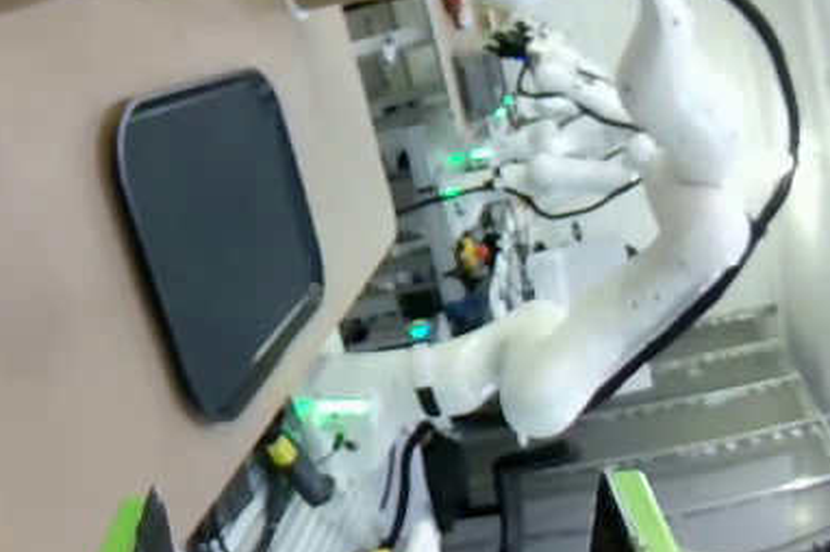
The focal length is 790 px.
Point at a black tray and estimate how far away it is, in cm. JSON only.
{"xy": [227, 246], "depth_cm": 69.2}
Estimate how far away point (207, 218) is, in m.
0.668
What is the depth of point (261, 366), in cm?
69.9
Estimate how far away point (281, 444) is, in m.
0.970
